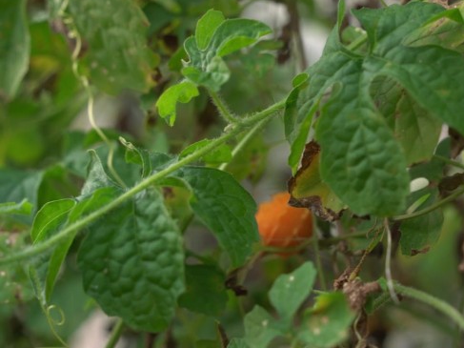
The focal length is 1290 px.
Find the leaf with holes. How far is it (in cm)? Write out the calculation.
Pixel: (356, 112)
Endpoints: (332, 188), (434, 5)
Size in pixels = √((434 − 332)² + (188 − 5)²) = 210 px
Physical size ≈ 7.6 cm
Distance = focal length × physical size ÷ size in pixels = 1290 × 7.6 ÷ 210 = 46.7 cm
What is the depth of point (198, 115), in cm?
73.5
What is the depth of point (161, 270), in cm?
50.7
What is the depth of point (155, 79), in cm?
65.8
